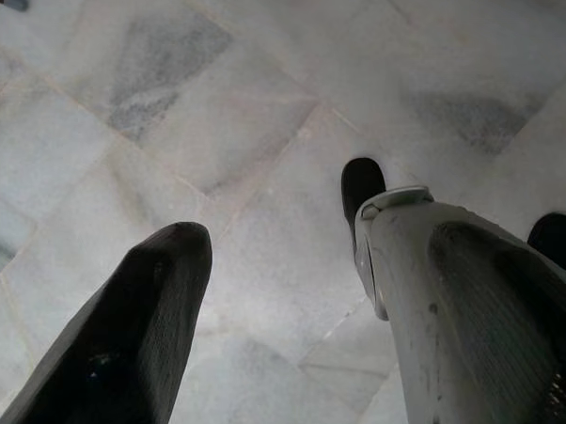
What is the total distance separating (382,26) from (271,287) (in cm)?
47.1

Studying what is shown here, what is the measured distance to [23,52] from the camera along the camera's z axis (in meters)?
0.680

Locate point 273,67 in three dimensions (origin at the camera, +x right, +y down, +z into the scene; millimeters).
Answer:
(-16, -242, 630)

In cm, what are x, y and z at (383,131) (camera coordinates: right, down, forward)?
(16.5, -13.3, 61.9)

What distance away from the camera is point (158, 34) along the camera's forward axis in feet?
2.126

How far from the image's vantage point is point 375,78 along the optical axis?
614mm

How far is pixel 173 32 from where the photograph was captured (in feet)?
2.115

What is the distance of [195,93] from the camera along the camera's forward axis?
25.52 inches

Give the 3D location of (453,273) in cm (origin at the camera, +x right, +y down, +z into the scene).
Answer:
(3.9, 1.4, 8.5)

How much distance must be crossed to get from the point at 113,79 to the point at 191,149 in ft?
0.608

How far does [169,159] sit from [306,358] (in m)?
0.422

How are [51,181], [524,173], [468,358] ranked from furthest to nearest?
[51,181], [524,173], [468,358]

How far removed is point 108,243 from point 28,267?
0.552ft

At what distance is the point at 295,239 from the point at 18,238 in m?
0.517

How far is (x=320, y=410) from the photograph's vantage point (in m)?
0.673

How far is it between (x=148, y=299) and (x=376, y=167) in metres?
0.591

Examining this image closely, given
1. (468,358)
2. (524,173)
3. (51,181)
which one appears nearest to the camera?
(468,358)

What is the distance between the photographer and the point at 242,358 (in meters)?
0.679

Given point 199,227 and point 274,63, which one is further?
point 274,63

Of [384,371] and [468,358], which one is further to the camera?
[384,371]

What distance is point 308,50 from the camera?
0.622 m

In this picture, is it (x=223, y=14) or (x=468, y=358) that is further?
(x=223, y=14)

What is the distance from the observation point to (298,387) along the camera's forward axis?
673 millimetres
